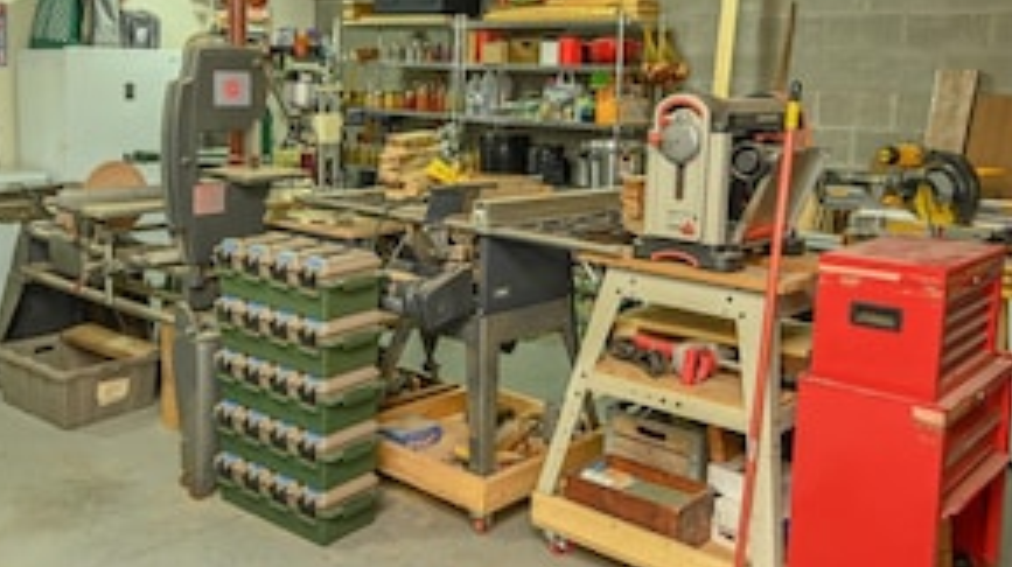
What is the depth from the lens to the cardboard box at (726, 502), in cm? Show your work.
Edges: (724, 462), (729, 547)
True size across the line of sight ≈ 24.7 cm
Size in the image = √((729 − 724)² + (547 − 462)²) = 85 px
Focal length ≈ 980 px
Distance = focal length × true size / size in the image = 980 × 24.7 / 85 = 284.8 cm
